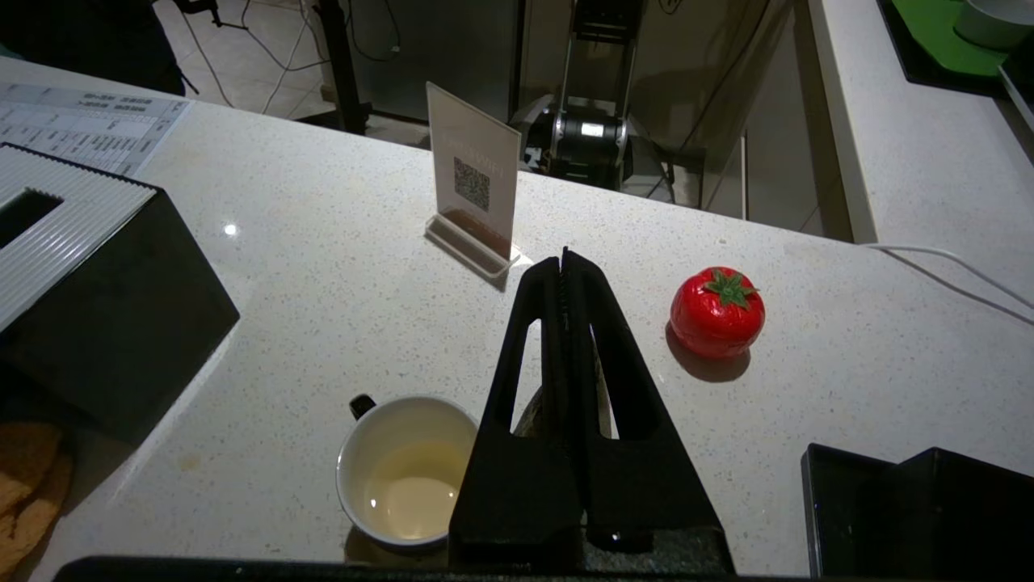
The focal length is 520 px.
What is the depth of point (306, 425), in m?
0.422
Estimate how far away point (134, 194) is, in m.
0.353
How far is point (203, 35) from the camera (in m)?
2.225
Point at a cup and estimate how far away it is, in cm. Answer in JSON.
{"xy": [407, 445], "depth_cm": 35.9}
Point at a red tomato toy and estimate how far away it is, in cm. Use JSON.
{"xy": [716, 305], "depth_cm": 43.5}
